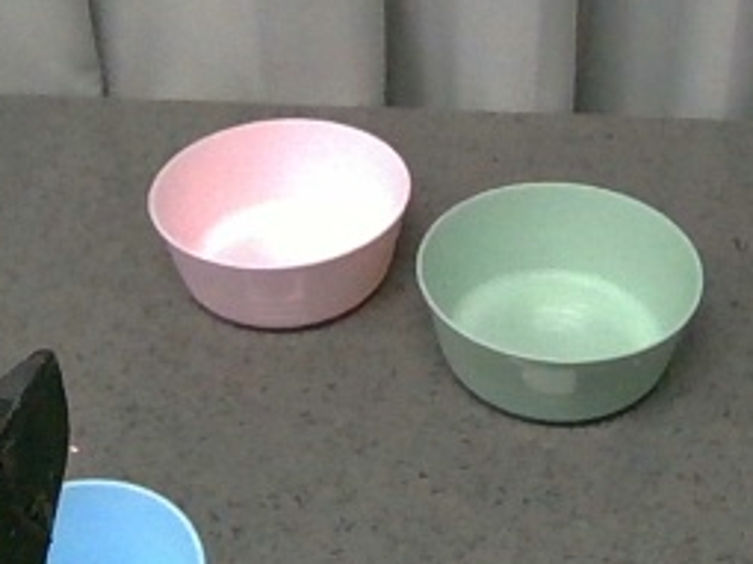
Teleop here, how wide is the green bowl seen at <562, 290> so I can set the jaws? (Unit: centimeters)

Around 11.5 centimeters.

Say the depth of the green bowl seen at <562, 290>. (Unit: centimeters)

Around 54.4 centimeters.

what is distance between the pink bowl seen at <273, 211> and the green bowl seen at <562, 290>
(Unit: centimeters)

Around 15.6 centimeters.

